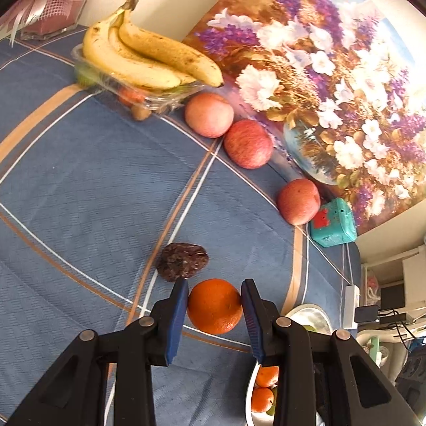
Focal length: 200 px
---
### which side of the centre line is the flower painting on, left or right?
right

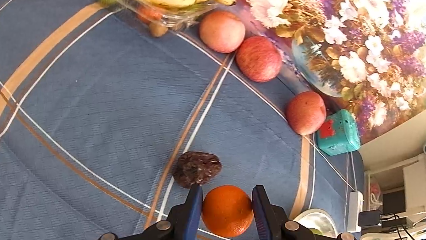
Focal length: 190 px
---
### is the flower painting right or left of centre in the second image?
right

